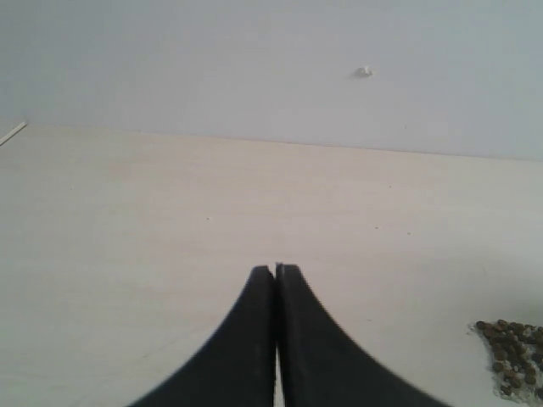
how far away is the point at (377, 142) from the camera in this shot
26.9 in
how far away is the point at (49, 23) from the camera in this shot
23.1 in
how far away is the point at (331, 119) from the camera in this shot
26.0 in
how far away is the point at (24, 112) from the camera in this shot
26.3 in
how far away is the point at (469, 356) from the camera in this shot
13.7 in
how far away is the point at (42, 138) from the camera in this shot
25.0 in
